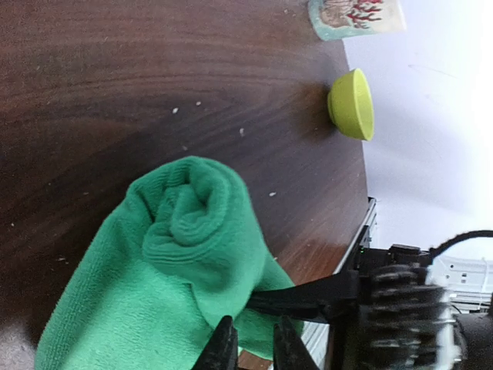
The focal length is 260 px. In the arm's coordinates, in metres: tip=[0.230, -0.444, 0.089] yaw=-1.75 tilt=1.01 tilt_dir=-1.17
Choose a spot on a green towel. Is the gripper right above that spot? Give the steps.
Green towel: at (177, 260)
Going straight down, the gripper lands at: (166, 292)
Error right in the picture ≈ -0.014 m (measured in the arm's xy plane; from this camera angle, the point appears right of the landing spot)
Error up in the picture ≈ 0.026 m
Picture right, in the arm's axes = (cos(yaw), sin(yaw)) = (cos(-1.75), sin(-1.75)) = (-0.178, -0.984)
Picture up, in the arm's axes = (-sin(yaw), cos(yaw)) = (0.984, -0.178)
Move = error right * picture right + error up * picture up = -0.014 * (-0.178, -0.984) + 0.026 * (0.984, -0.178) = (0.028, 0.009) m
Goal = tip + move = (0.230, -0.444) + (0.028, 0.009) = (0.258, -0.435) m
Distance to move = sqrt(0.028^2 + 0.009^2) = 0.029 m
Lined up (within 0.02 m)? 0.029 >= 0.02, so no
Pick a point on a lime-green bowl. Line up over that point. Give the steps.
Lime-green bowl: at (350, 103)
Going straight down, the gripper lands at: (166, 292)
Error right in the picture ≈ 0.249 m
Error up in the picture ≈ 0.187 m
Picture right, in the arm's axes = (cos(yaw), sin(yaw)) = (cos(-1.75), sin(-1.75)) = (-0.178, -0.984)
Picture up, in the arm's axes = (-sin(yaw), cos(yaw)) = (0.984, -0.178)
Move = error right * picture right + error up * picture up = 0.249 * (-0.178, -0.984) + 0.187 * (0.984, -0.178) = (0.140, -0.278) m
Goal = tip + move = (0.230, -0.444) + (0.140, -0.278) = (0.370, -0.722) m
Distance to move = sqrt(0.140^2 + (-0.278)^2) = 0.311 m
Lined up already (within 0.02 m)? 0.311 >= 0.02, so no
